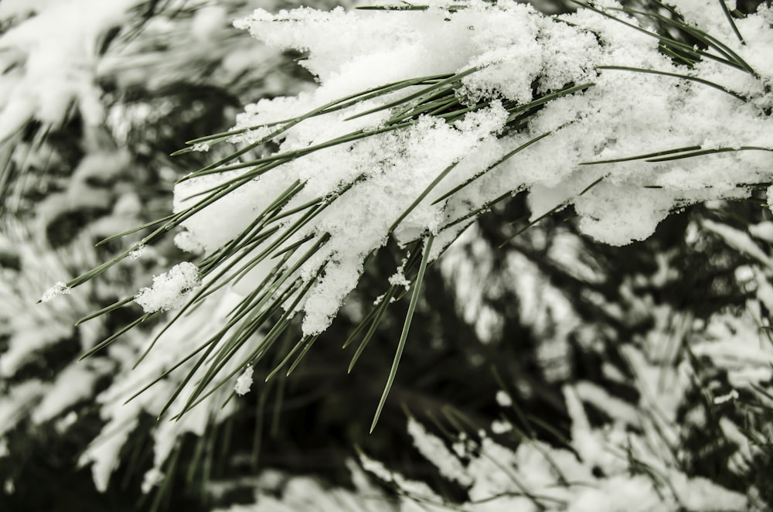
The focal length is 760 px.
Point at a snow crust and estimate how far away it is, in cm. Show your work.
Location: (169, 288)
Edges: (142, 307), (198, 269)
Size in pixels = √((198 - 142)² + (307 - 269)²) = 68 px
Physical size ≈ 2.3 cm
Distance = focal length × physical size / size in pixels = 760 × 2.3 / 68 = 25.7 cm
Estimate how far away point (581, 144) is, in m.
0.274
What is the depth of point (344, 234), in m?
0.270
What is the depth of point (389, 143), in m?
0.266
